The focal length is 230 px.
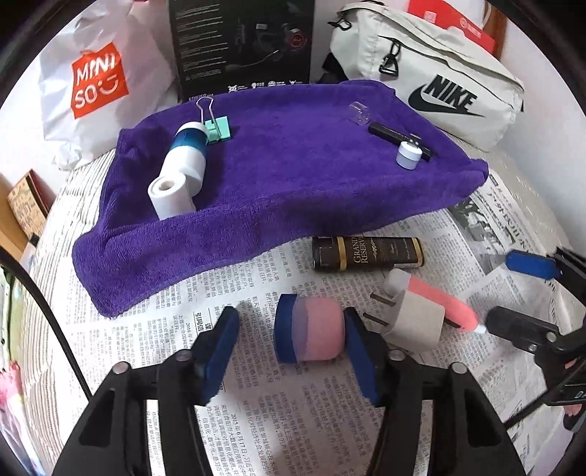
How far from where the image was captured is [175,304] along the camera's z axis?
4.95 inches

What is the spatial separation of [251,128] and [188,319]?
0.678 ft

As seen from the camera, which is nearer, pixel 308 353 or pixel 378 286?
pixel 308 353

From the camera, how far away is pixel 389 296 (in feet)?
0.425

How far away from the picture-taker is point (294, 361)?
10.2cm

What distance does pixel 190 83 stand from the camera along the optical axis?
0.804ft

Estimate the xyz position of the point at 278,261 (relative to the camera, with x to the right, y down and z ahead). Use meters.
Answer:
(-0.007, 0.004, 0.143)

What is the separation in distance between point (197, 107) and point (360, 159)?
19.9 cm

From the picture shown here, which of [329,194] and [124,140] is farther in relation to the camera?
[124,140]

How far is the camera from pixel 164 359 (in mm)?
108

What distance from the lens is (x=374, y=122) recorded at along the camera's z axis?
221mm

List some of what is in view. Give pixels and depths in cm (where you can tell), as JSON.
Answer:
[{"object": "pink tube", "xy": [443, 300]}, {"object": "black stick", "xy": [396, 136], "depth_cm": 20.8}, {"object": "purple towel", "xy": [293, 183], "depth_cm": 17.3}, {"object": "white plug charger", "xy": [414, 322], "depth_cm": 9.8}, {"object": "small white cap", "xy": [408, 156], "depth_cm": 17.7}, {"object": "dark brown bottle", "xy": [366, 253], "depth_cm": 13.5}]

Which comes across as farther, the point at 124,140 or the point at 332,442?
the point at 124,140

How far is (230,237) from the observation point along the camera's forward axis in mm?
125

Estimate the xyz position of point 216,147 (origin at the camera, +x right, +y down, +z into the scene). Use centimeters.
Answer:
(-7.4, -10.8, 20.2)

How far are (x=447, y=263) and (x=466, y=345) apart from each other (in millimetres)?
65

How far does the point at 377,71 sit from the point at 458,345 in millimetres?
353

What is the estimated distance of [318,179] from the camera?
0.579ft
